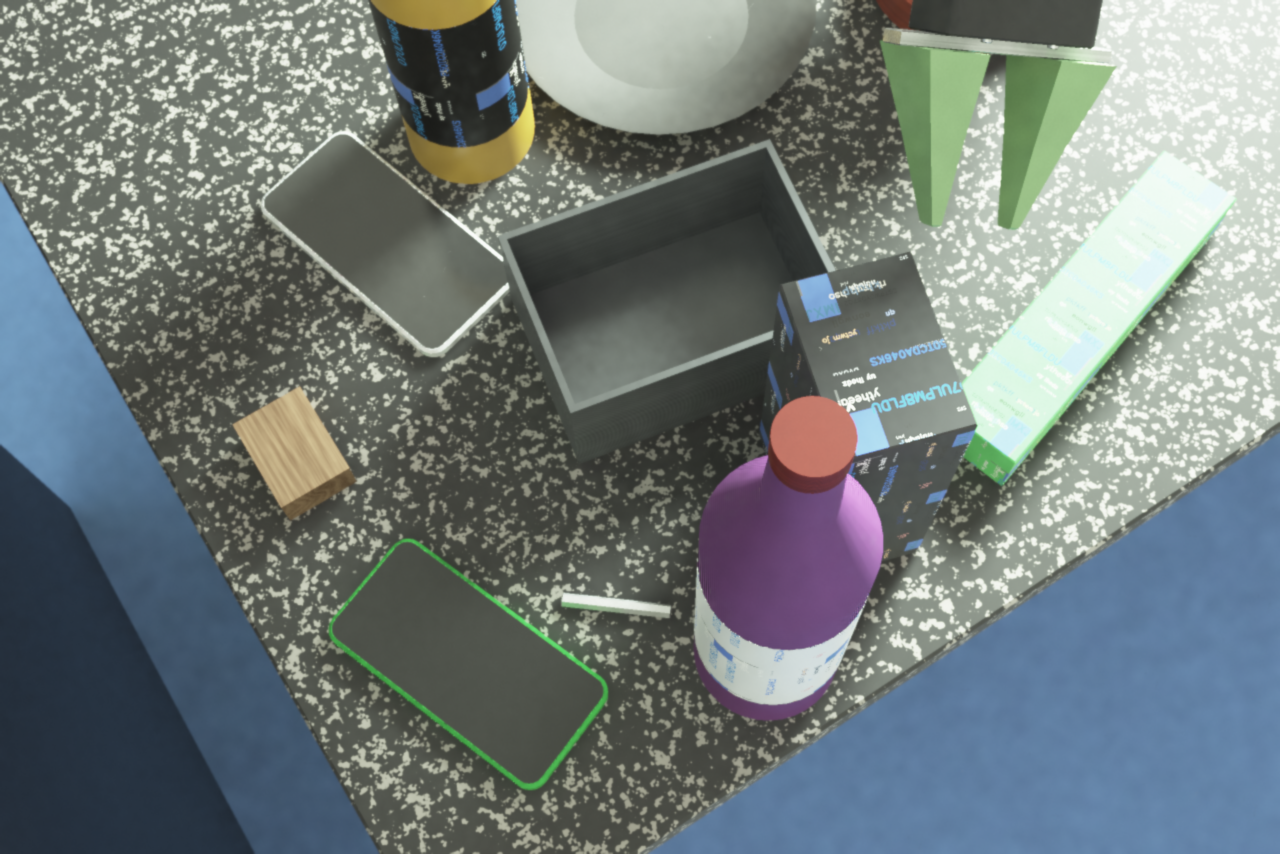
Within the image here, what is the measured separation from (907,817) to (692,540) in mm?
954

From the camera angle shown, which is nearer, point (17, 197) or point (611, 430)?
point (611, 430)

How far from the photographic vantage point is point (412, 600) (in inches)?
32.27

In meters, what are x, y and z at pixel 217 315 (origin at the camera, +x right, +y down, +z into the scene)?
(-0.243, -0.064, 0.894)

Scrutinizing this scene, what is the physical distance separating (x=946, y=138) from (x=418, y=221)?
0.36m

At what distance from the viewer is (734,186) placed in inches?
34.23

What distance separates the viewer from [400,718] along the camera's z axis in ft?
2.64

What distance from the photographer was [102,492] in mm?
1840

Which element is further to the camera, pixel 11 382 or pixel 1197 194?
pixel 11 382

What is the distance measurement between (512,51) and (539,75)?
0.09 meters

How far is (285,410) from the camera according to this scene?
847 millimetres

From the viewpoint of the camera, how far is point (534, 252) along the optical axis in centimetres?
85.0

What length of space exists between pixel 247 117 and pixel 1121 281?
0.52m

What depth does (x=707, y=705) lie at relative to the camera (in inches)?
31.66

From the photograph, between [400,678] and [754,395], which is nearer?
[400,678]

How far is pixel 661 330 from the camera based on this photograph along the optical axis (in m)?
0.88

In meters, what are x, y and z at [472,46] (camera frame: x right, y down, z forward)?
(-0.087, -0.197, 0.805)

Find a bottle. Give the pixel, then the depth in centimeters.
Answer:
(785, 566), 60.2 centimeters
